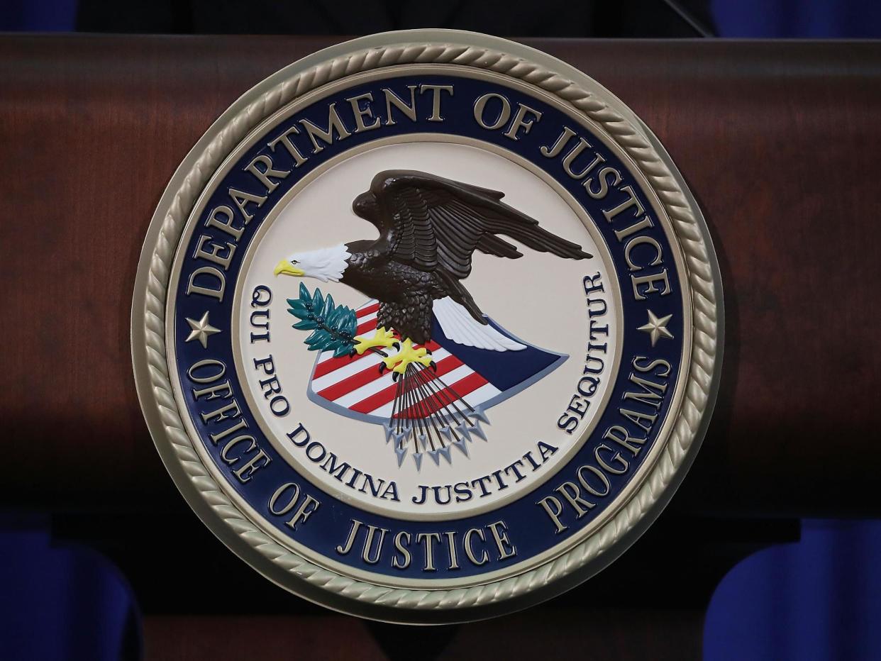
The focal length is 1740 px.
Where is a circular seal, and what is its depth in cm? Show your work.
Position in the image: (427, 326)
Opposite edges: (388, 617), (467, 35)
Size in pixels = sqrt((467 - 388)^2 + (617 - 35)^2) = 587 px
Physical size: about 37.5 cm
Depth = focal length * physical size / size in pixels = 1740 * 37.5 / 587 = 111.2 cm
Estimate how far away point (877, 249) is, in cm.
112.8
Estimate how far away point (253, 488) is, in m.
1.102
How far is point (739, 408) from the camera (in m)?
1.122
